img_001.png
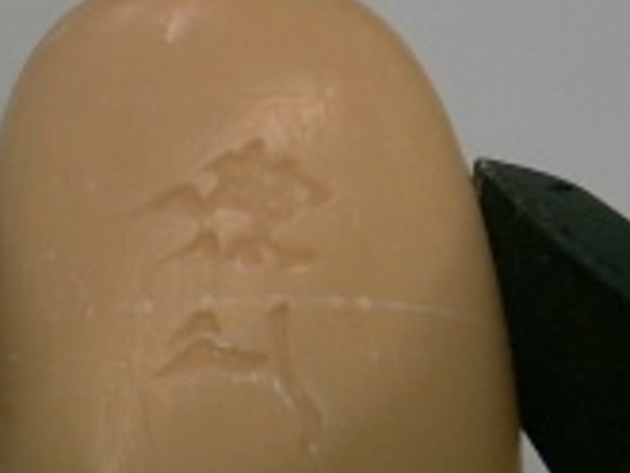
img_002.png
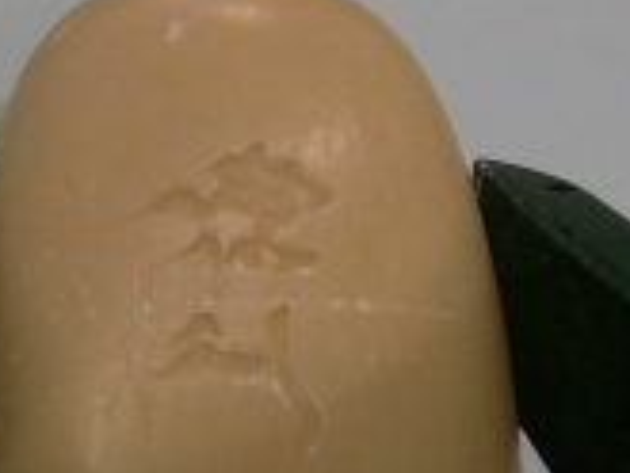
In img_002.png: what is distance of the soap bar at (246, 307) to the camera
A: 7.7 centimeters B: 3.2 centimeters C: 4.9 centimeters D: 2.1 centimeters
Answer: A
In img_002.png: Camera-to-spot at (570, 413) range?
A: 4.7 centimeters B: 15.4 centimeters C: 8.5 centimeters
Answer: C
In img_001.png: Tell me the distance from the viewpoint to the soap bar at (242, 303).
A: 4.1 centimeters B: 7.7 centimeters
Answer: B
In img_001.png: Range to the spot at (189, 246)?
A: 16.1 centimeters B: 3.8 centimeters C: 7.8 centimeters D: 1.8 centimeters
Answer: C
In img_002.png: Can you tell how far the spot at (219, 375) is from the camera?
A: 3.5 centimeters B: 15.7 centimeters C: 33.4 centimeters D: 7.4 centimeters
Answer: D
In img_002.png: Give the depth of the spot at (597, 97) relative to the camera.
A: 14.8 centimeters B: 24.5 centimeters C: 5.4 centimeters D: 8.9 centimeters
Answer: B
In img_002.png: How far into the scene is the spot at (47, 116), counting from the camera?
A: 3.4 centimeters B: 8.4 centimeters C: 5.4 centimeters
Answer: B
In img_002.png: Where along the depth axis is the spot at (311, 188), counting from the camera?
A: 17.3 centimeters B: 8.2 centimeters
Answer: B
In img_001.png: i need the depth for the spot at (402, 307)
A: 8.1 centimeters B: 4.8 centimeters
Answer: A
